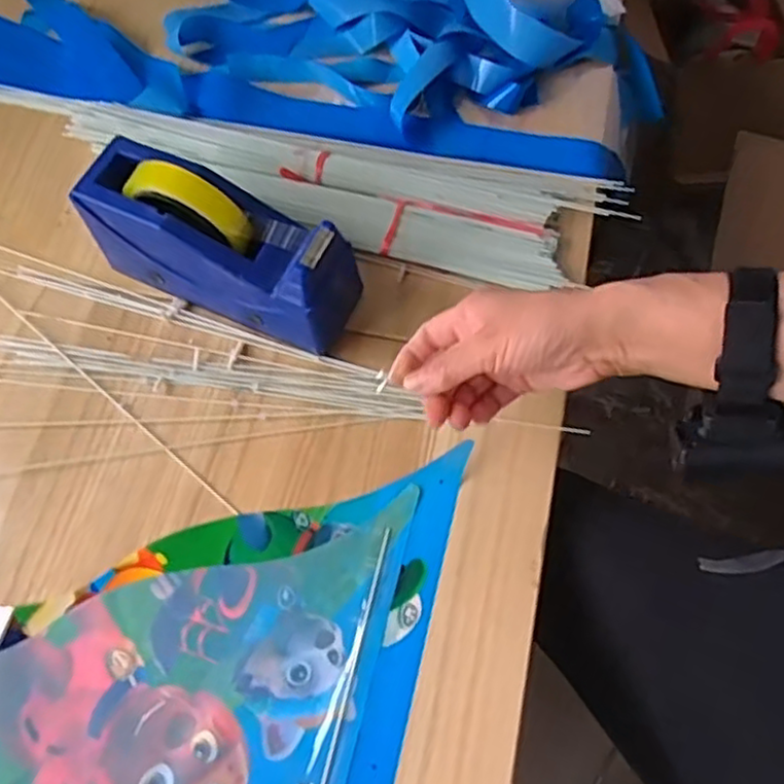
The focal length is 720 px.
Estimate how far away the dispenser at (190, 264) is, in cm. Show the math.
Endpoints: (75, 183), (356, 307)
Real size ≈ 23.0 cm
Size in pixels = √((356 − 75)² + (307 − 183)²) = 307 px
Depth = focal length × real size / size in pixels = 720 × 23.0 / 307 = 53.9 cm
